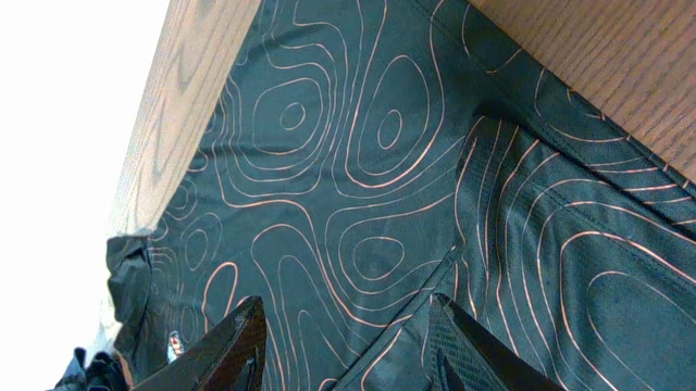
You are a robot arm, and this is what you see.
* **the surface at (50, 29) → the surface at (613, 344) length:** 0.562 metres
* **range to the surface at (613, 344):** 0.156 metres
* **the surface at (348, 155) behind the surface at (473, 189) (depth):** 0.058 metres
* **distance from the surface at (516, 301) to the surface at (57, 45):** 0.524 metres
* **range to the surface at (226, 279):** 0.362 metres
* **lens-to-surface at (516, 301) distance:** 0.182 metres
* **the surface at (50, 29) depth estimate:** 0.388 metres
* **measured depth of the surface at (57, 45):** 0.401 metres
